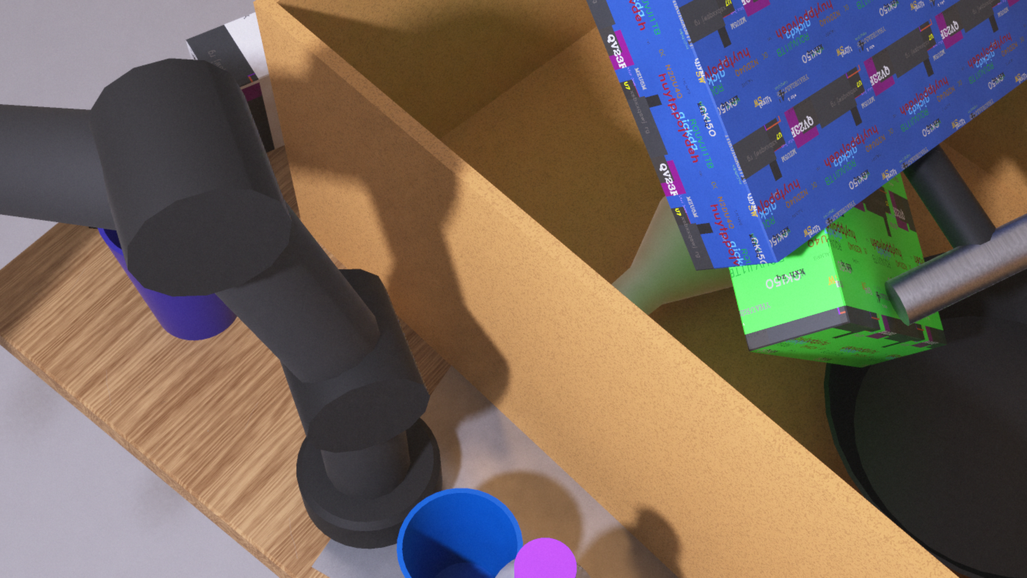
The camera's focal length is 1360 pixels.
> Does the camera see point column 546, row 442 from a shorter distance than point column 617, row 105?
Yes
> Is the camera closer to point column 612, row 125 than to point column 193, row 535?
Yes
> depth of point column 301, row 109
[cm]
82.9
> depth from camera for point column 610, row 42
[cm]
68.0
> Find the depth of point column 838, row 271. [cm]
69.0
